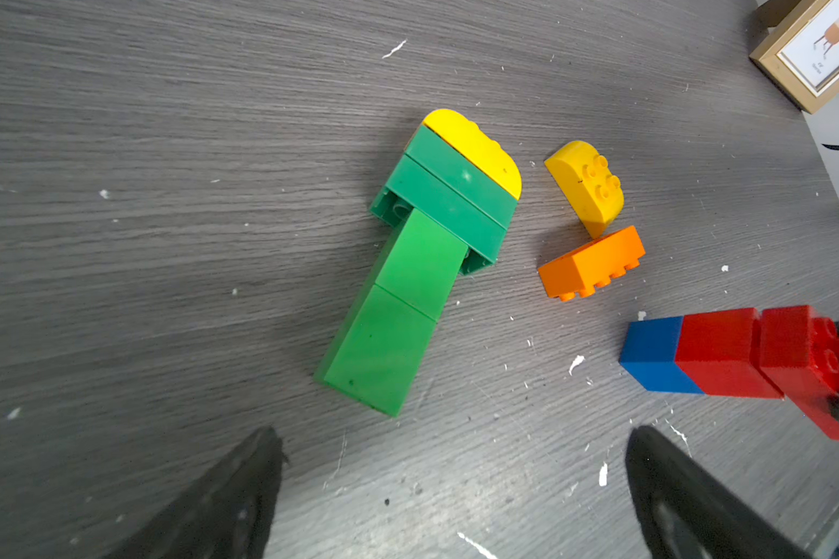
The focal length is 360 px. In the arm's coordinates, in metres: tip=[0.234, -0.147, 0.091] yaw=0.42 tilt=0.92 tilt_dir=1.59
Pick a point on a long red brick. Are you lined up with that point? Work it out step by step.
Long red brick: pixel (817, 366)
Spot straight below the gripper: (367, 426)
Gap right in the image ≈ 0.170 m
Gap up in the image ≈ 0.022 m
Image right, in the arm's axes = (cos(yaw), sin(yaw)) = (cos(0.42), sin(0.42)) = (0.913, 0.408)
Image up, in the arm's axes = (-sin(yaw), cos(yaw)) = (-0.408, 0.913)
Move = gap right × image right + gap up × image up = 0.170 × (0.913, 0.408) + 0.022 × (-0.408, 0.913) = (0.146, 0.089) m
New position = tip + move = (0.234, -0.147) + (0.146, 0.089) = (0.380, -0.058) m
Length of the move = √(0.146² + 0.089²) = 0.171 m
Lined up (within 0.02 m)? 0.171 ≥ 0.02, so no
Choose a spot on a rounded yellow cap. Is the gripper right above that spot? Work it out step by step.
Rounded yellow cap: pixel (472, 153)
Spot straight below the gripper: (367, 426)
Gap right in the image ≈ 0.035 m
Gap up in the image ≈ 0.119 m
Image right, in the arm's axes = (cos(yaw), sin(yaw)) = (cos(0.42), sin(0.42)) = (0.913, 0.408)
Image up, in the arm's axes = (-sin(yaw), cos(yaw)) = (-0.408, 0.913)
Move = gap right × image right + gap up × image up = 0.035 × (0.913, 0.408) + 0.119 × (-0.408, 0.913) = (-0.017, 0.123) m
New position = tip + move = (0.234, -0.147) + (-0.017, 0.123) = (0.217, -0.024) m
Length of the move = √((-0.017)² + 0.123²) = 0.124 m
Lined up (within 0.02 m)? 0.124 ≥ 0.02, so no
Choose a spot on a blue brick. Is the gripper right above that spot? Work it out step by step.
Blue brick: pixel (649, 353)
Spot straight below the gripper: (367, 426)
Gap right in the image ≈ 0.169 m
Gap up in the image ≈ 0.033 m
Image right, in the arm's axes = (cos(yaw), sin(yaw)) = (cos(0.42), sin(0.42)) = (0.913, 0.408)
Image up, in the arm's axes = (-sin(yaw), cos(yaw)) = (-0.408, 0.913)
Move = gap right × image right + gap up × image up = 0.169 × (0.913, 0.408) + 0.033 × (-0.408, 0.913) = (0.141, 0.099) m
New position = tip + move = (0.234, -0.147) + (0.141, 0.099) = (0.375, -0.048) m
Length of the move = √(0.141² + 0.099²) = 0.172 m
Lined up (within 0.02 m)? 0.172 ≥ 0.02, so no
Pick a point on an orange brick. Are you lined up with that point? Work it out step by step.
Orange brick: pixel (590, 264)
Spot straight below the gripper: (367, 426)
Gap right in the image ≈ 0.112 m
Gap up in the image ≈ 0.075 m
Image right, in the arm's axes = (cos(yaw), sin(yaw)) = (cos(0.42), sin(0.42)) = (0.913, 0.408)
Image up, in the arm's axes = (-sin(yaw), cos(yaw)) = (-0.408, 0.913)
Move = gap right × image right + gap up × image up = 0.112 × (0.913, 0.408) + 0.075 × (-0.408, 0.913) = (0.072, 0.114) m
New position = tip + move = (0.234, -0.147) + (0.072, 0.114) = (0.306, -0.033) m
Length of the move = √(0.072² + 0.114²) = 0.135 m
Lined up (within 0.02 m)? 0.135 ≥ 0.02, so no
